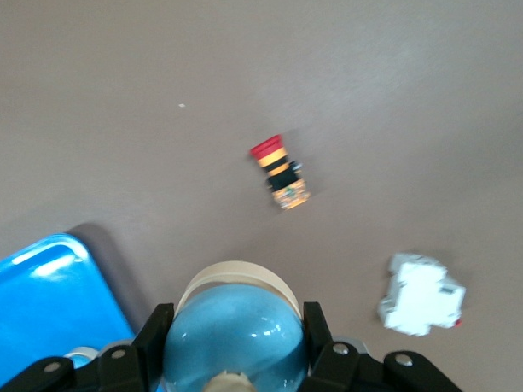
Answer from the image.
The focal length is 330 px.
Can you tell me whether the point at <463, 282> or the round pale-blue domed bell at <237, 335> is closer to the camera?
The round pale-blue domed bell at <237, 335>
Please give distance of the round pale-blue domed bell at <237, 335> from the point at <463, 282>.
~13.9 inches
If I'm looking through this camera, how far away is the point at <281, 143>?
~14.8 inches
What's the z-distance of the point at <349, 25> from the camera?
~13.8 inches
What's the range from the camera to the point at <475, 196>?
~14.1 inches
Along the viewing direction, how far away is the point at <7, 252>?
~16.9 inches
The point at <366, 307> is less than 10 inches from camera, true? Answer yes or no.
No
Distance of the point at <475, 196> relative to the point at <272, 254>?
~9.2 inches
